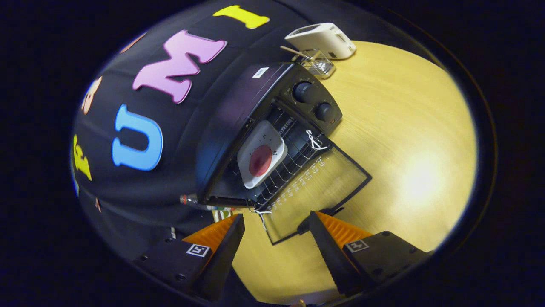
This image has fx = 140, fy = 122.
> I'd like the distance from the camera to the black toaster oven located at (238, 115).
~20 cm.
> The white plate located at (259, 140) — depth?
~32 cm.
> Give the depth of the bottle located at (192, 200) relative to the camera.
~34 cm.
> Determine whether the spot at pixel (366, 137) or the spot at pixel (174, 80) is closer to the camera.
The spot at pixel (366, 137).
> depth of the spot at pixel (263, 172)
~28 cm.
